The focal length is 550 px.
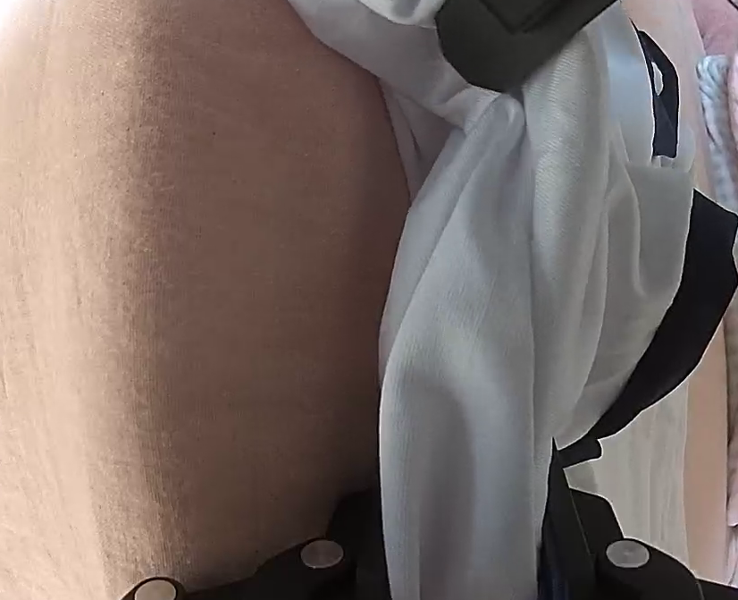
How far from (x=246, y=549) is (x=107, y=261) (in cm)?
5.4

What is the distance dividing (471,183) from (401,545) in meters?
0.058

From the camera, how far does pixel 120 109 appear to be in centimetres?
8.3

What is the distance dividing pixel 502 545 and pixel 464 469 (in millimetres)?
15

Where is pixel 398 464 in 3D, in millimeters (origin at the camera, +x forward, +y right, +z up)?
(81, 4, -25)

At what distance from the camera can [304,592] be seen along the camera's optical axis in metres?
0.074

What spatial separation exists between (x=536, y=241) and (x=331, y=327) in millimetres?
41

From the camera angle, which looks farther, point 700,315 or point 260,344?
point 700,315

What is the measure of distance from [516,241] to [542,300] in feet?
0.035

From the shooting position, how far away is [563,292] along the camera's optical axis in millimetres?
86

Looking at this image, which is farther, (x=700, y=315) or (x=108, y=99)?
(x=700, y=315)

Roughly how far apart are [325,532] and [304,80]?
87 mm

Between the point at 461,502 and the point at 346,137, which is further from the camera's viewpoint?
the point at 346,137

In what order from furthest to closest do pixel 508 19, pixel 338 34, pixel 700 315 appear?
pixel 700 315
pixel 338 34
pixel 508 19

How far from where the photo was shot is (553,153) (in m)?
0.084

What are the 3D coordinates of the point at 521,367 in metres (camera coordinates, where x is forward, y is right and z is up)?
(0.082, 0.023, -0.010)

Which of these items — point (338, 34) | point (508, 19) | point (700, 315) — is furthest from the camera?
point (700, 315)

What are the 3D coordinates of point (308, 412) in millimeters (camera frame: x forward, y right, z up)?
(100, -11, -20)

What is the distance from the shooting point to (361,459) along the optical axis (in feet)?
0.346

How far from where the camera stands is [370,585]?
0.079 meters

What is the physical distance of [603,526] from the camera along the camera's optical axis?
0.083 m

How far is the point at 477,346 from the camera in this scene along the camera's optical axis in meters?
0.082

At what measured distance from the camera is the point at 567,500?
8.9cm
